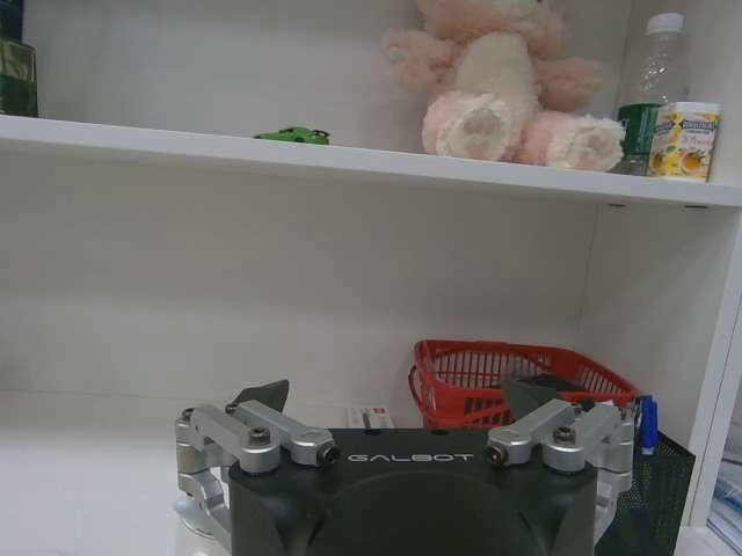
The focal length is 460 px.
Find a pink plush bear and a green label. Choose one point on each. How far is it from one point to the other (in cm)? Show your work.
Pink plush bear: pixel (499, 81), depth ≈ 48.7 cm
Green label: pixel (635, 129), depth ≈ 49.2 cm
Difference in the image plane ≈ 15.8 cm
Depth difference = 49.2 − 48.7 = 0.5 cm
Distance = √(difference in the image plane² + depth difference²) = √(15.8² + 0.5²) = 15.8 cm
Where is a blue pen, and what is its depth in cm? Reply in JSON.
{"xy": [648, 423], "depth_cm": 44.4}
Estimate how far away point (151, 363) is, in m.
0.646
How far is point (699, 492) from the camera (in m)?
0.466
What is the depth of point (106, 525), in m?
0.409
